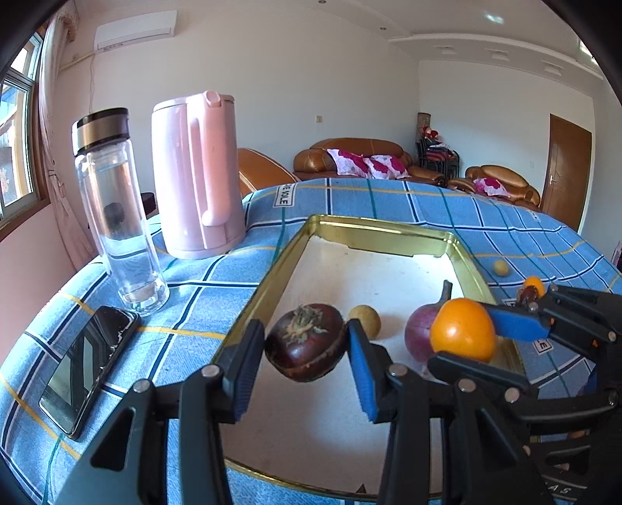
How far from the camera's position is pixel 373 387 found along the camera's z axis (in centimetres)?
7.1

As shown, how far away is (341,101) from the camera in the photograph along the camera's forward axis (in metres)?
2.57

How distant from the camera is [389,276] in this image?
0.871 ft

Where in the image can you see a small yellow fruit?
(364, 321)

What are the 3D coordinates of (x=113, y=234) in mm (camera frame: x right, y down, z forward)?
(-181, -30, 171)

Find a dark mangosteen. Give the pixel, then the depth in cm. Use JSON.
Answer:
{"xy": [305, 342], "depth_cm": 10.3}

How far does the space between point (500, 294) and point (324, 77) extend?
313.7 centimetres

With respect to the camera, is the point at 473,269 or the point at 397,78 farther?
the point at 397,78

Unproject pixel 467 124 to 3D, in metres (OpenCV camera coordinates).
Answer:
(2.853, -2.467, 2.873)

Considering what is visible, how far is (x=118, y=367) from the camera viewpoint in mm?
154

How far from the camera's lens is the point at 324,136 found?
2681 mm

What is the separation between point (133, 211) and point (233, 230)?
0.537 feet

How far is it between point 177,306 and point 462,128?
472.8cm

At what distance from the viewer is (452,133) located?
3176 mm

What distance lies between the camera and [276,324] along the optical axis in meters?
0.12

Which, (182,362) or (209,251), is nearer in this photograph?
(182,362)

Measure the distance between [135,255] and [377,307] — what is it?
9.73 inches

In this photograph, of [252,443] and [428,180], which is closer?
[252,443]

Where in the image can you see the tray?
(296, 249)

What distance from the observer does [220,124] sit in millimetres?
202
